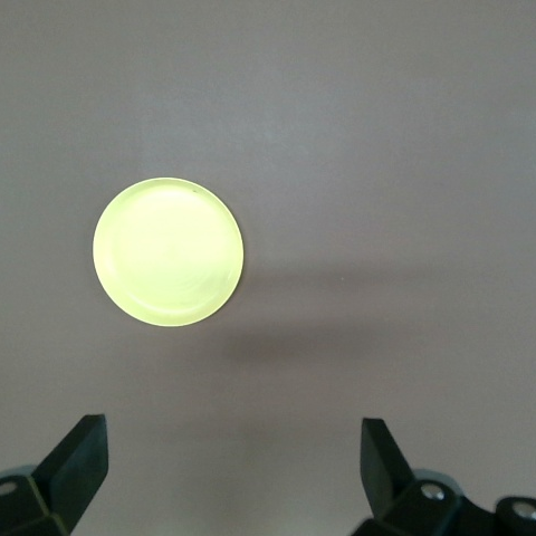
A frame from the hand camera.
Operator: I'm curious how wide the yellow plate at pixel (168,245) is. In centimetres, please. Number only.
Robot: 19
